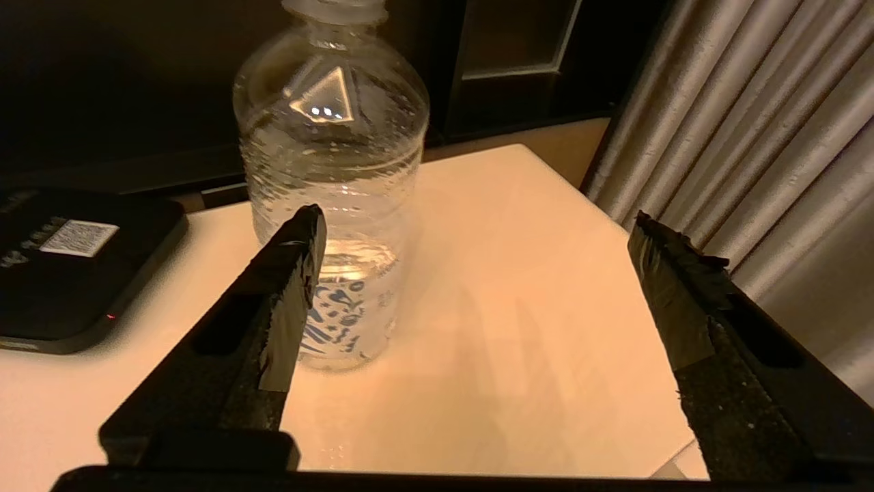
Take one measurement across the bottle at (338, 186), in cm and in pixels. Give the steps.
Real size ≈ 6.1 cm
Opposite edges: (247, 186), (414, 186)
Size in the image = 414 - 247 = 167 px
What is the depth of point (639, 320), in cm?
29.6
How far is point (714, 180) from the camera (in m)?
0.620
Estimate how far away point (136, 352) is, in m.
0.224
